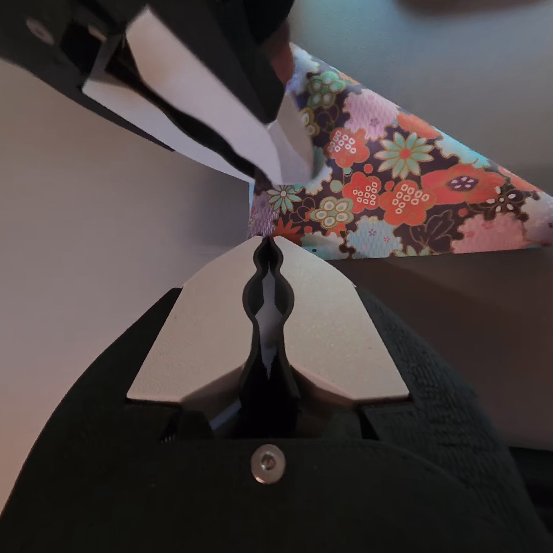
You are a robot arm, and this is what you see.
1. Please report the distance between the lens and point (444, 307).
5.0 inches.
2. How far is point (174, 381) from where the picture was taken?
2.7 inches.
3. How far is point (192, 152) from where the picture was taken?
5.1 inches.
